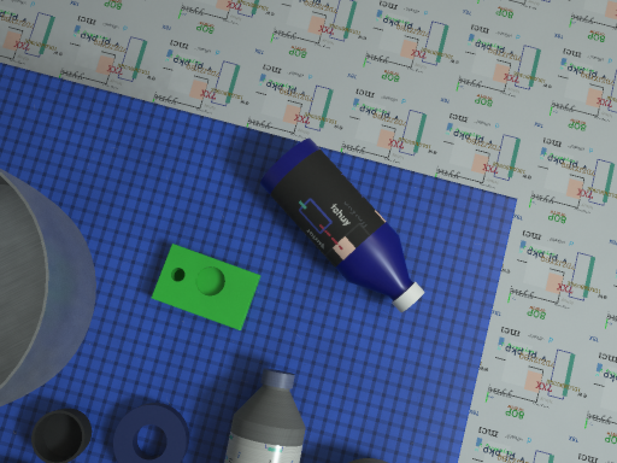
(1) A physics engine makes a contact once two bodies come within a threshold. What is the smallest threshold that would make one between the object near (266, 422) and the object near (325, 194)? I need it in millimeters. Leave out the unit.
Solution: 100
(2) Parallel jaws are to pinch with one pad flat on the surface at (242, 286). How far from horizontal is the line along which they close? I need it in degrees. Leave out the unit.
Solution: 90
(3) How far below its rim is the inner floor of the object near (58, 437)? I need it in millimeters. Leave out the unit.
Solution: 22
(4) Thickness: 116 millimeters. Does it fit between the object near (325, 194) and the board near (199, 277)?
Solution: no
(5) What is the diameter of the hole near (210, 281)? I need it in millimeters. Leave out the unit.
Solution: 28
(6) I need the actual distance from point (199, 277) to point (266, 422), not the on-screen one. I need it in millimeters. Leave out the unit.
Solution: 156
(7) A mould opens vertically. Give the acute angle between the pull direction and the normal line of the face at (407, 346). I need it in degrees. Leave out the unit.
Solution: 0
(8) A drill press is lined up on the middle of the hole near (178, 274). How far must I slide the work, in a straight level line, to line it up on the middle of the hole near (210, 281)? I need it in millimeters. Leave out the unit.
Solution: 32
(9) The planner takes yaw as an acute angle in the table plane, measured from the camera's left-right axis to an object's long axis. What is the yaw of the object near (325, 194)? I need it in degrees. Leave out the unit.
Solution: 48
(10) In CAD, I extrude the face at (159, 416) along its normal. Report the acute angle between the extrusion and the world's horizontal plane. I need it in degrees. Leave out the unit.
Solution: 90
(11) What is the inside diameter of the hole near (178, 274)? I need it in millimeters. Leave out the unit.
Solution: 13
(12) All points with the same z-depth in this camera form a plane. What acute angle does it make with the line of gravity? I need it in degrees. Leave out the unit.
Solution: 82
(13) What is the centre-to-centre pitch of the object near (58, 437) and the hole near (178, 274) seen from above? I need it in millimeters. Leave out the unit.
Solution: 183
